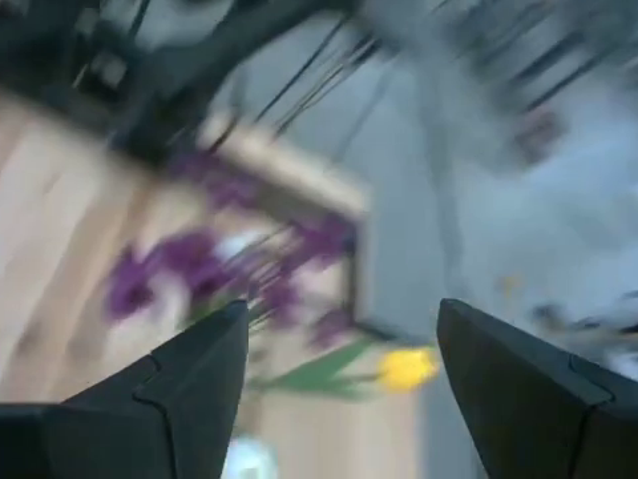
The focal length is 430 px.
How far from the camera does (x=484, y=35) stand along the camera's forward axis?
12.544ft

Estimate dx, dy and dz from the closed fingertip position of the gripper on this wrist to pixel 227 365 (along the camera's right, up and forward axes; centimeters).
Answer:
(-2.5, -0.6, -2.5)

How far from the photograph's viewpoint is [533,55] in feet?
12.650

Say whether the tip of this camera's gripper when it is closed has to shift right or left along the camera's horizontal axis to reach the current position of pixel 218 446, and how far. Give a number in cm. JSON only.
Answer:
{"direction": "left", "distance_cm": 2.6}

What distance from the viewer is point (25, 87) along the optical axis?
529mm

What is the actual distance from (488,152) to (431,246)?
1.424 meters

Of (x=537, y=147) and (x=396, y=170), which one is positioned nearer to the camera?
(x=396, y=170)

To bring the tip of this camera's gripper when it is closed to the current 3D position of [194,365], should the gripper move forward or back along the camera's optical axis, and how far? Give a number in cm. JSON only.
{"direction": "back", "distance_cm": 4.0}

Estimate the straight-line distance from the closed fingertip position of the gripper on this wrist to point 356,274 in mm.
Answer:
626

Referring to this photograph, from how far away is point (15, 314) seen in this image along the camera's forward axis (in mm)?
421

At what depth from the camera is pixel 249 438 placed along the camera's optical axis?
0.500m

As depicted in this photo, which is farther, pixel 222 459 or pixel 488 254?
pixel 488 254

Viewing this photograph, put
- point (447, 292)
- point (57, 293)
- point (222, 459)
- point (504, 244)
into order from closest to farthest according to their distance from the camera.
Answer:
point (222, 459)
point (57, 293)
point (447, 292)
point (504, 244)

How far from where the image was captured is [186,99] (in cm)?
52.9

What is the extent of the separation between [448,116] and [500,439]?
11.727ft

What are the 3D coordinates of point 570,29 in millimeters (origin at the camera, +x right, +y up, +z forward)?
(2107, 1754, 3676)

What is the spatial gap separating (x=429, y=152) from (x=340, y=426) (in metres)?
2.654

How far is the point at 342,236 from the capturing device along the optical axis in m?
0.737

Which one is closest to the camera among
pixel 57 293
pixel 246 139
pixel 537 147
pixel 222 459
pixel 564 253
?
pixel 222 459

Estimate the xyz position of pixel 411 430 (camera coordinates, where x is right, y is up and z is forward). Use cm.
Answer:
(13.8, -28.6, 64.9)

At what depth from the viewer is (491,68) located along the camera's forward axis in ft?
13.137

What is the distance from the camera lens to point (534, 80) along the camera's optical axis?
3.989 metres

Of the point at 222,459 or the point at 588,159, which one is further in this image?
the point at 588,159

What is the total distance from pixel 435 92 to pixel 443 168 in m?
0.866

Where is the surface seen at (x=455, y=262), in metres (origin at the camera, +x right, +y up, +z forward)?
(0.783, -0.135, 2.520)

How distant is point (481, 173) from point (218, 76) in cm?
304.2

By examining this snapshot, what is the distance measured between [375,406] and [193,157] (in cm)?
44.9
